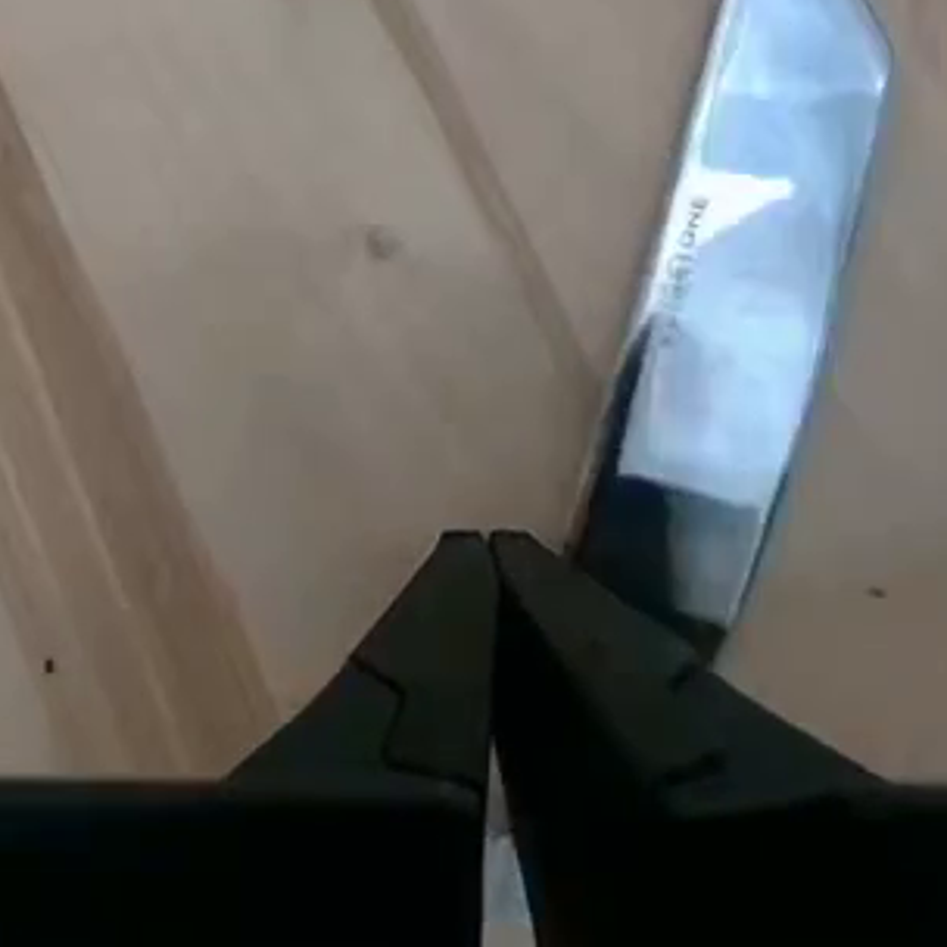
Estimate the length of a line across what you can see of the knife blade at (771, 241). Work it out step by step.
Physical span ~ 1.9 cm
Edges: (667, 212), (844, 261)
Span in pixels = sqrt((844 - 667)**2 + (261 - 212)**2) = 184 px
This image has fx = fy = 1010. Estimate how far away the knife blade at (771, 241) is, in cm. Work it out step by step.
Distance = focal length * physical span / span in pixels = 1010 * 1.9 / 184 = 10.4 cm
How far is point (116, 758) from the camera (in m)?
0.111
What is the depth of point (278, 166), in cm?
11.1
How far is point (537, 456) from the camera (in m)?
0.105
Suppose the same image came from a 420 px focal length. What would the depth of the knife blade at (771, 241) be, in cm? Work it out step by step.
Distance = focal length * physical span / span in pixels = 420 * 1.9 / 184 = 4.3 cm
